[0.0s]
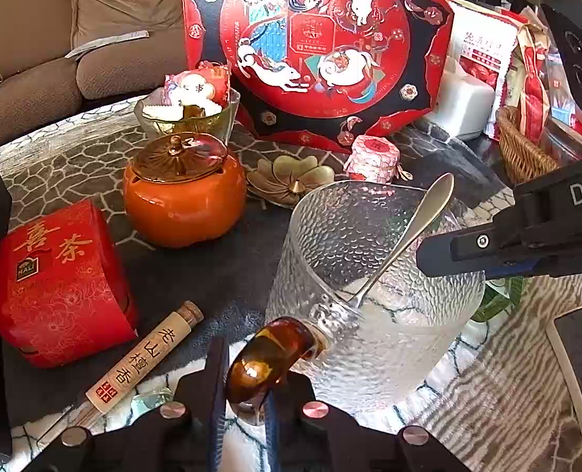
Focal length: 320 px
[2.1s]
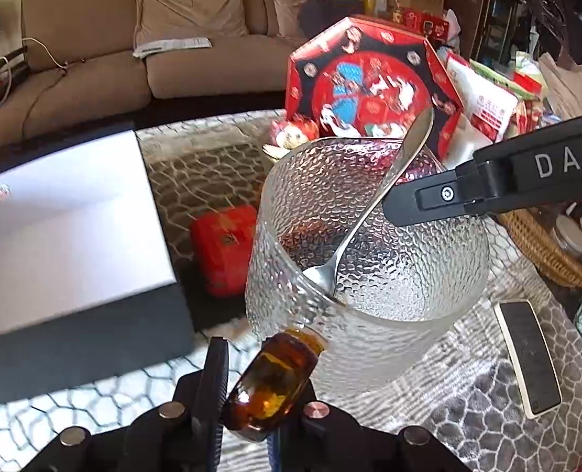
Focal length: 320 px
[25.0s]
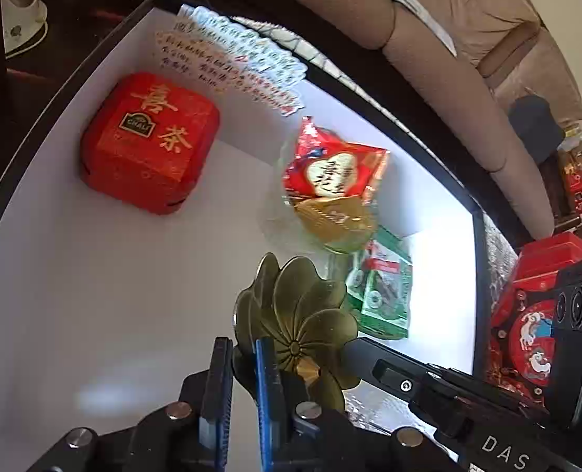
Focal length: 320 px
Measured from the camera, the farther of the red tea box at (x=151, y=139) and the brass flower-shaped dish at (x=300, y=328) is the red tea box.
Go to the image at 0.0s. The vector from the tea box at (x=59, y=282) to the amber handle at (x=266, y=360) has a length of 11 cm.
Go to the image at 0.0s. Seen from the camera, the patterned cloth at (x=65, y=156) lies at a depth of 32 cm.
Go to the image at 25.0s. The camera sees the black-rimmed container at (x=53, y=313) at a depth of 16 cm.
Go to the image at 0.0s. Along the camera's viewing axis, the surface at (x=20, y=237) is 14 cm out.
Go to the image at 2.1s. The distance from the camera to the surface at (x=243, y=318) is 32 cm.
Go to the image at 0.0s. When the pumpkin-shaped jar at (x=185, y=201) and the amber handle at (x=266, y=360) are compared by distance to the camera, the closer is the amber handle.
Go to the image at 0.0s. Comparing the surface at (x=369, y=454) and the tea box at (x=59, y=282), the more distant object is the tea box at (x=59, y=282).
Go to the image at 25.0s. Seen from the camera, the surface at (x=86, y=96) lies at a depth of 13 cm.
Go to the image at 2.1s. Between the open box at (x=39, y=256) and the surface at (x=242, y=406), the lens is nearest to the surface at (x=242, y=406).
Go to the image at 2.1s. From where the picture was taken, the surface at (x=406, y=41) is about 32 cm away.
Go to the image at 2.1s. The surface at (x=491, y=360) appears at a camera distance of 31 cm.
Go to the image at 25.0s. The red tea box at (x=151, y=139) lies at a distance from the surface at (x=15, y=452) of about 22 cm.
